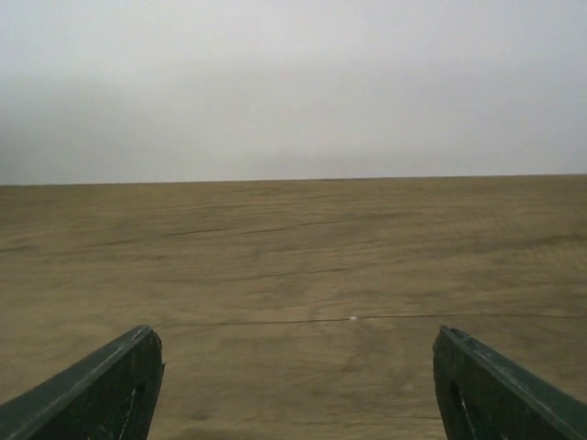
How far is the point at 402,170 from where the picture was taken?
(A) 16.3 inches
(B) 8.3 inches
(A) 16.3 inches
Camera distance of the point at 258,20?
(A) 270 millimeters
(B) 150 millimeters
(A) 270 millimeters
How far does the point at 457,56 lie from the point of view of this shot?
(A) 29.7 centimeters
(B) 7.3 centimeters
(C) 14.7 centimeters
(A) 29.7 centimeters
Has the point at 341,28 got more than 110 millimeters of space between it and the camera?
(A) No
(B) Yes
(B) Yes
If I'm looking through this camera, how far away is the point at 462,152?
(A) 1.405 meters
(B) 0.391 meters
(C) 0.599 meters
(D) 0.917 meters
(B) 0.391 meters
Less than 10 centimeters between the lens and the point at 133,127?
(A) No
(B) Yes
(A) No
